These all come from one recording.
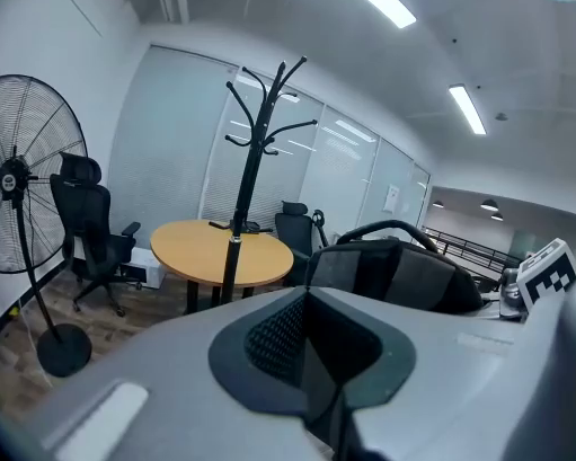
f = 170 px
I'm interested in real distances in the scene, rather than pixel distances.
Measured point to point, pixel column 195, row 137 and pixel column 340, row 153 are 1.69 meters apart.
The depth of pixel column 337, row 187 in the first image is 2.10 meters.
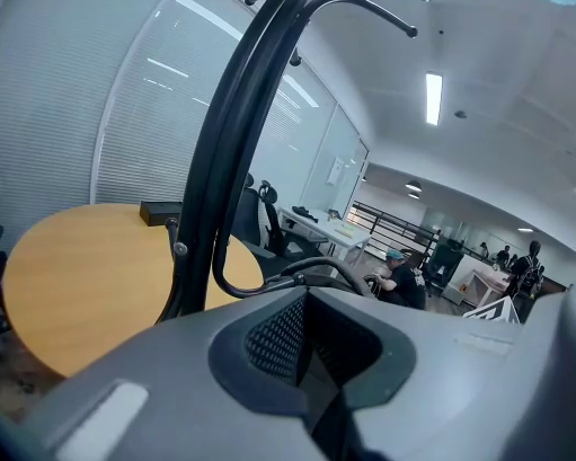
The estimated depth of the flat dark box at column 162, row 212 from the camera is 0.75 meters.
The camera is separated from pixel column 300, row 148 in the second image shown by 1.78 meters.
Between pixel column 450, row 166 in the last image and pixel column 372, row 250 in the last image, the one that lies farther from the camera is pixel column 372, row 250 in the last image.
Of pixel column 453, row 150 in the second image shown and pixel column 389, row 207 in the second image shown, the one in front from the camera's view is pixel column 453, row 150 in the second image shown.
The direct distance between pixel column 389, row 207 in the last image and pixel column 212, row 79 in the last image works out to 4.72 meters.
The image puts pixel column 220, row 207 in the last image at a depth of 0.14 meters.
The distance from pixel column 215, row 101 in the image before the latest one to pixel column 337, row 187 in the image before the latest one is 1.72 meters.
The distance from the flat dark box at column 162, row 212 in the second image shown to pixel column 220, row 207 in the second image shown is 0.83 meters.
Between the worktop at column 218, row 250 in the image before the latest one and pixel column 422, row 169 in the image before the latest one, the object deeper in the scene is pixel column 422, row 169 in the image before the latest one.
